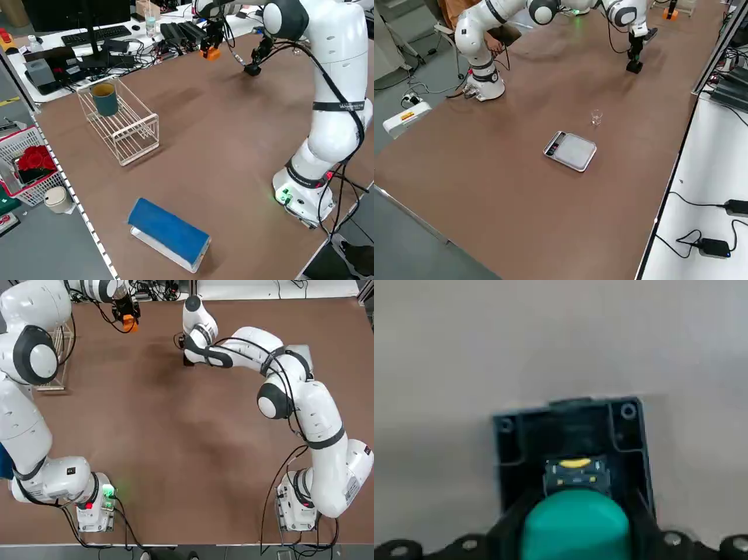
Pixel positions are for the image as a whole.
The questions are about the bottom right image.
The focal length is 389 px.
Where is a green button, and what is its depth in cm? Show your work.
Location: (576, 545)
Endpoints: (521, 546), (630, 546)
Span in the image = 630 - 521 = 109 px
Real span ≈ 3.6 cm
Depth = focal length * real span / span in the image = 389 * 3.6 / 109 = 12.8 cm
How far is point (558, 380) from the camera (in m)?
0.21
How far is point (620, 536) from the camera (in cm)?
12.9
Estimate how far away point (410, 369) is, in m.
0.21
